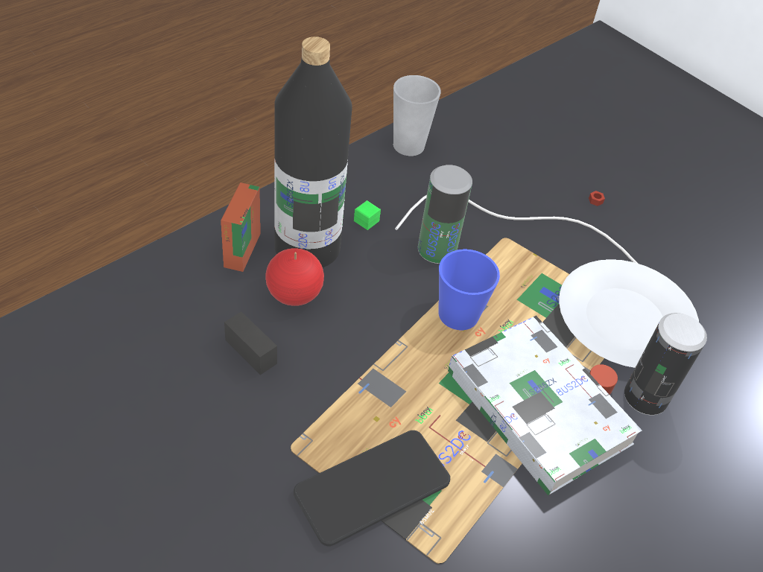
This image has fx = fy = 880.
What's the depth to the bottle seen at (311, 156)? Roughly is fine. 100 centimetres
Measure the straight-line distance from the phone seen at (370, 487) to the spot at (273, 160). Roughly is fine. 138 centimetres
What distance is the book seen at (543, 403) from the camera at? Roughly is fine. 100 centimetres
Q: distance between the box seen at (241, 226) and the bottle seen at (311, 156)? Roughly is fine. 14 centimetres
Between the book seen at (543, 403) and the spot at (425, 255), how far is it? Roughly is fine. 27 centimetres
